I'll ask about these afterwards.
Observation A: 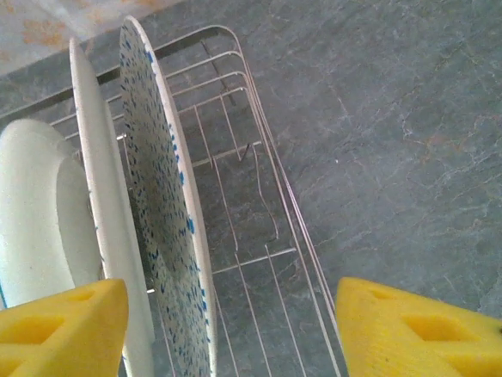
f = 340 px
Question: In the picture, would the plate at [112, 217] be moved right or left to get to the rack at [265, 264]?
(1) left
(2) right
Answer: (2)

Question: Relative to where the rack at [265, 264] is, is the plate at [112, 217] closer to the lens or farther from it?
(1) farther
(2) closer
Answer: (2)

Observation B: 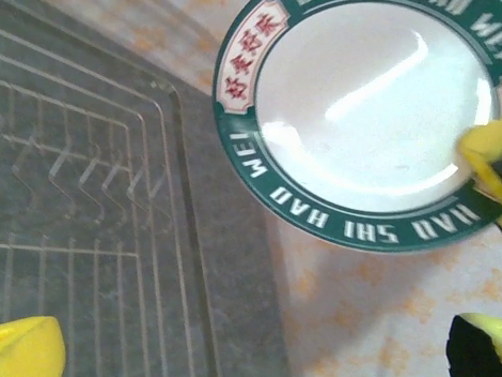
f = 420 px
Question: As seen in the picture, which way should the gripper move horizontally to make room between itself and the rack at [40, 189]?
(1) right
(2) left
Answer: (1)

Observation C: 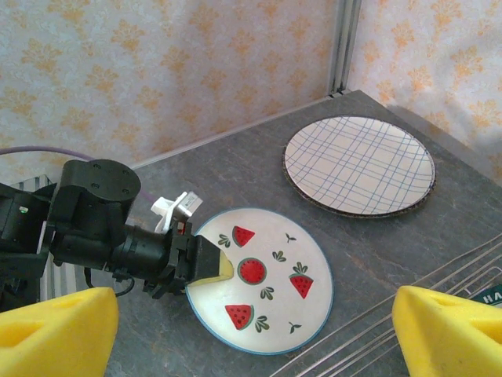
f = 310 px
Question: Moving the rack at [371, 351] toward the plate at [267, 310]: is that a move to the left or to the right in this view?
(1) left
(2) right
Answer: (1)

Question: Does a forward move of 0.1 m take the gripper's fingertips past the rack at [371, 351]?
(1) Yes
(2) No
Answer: (2)

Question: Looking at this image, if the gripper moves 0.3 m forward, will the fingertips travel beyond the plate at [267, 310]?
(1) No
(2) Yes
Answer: (2)

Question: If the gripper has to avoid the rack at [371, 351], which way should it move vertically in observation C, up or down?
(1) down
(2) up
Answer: (2)

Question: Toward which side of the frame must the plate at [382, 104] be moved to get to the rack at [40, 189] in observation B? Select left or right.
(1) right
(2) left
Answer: (2)

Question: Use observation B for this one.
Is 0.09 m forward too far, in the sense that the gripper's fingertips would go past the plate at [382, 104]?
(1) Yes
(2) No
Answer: (2)

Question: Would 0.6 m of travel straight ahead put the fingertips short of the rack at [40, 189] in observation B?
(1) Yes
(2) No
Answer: (2)

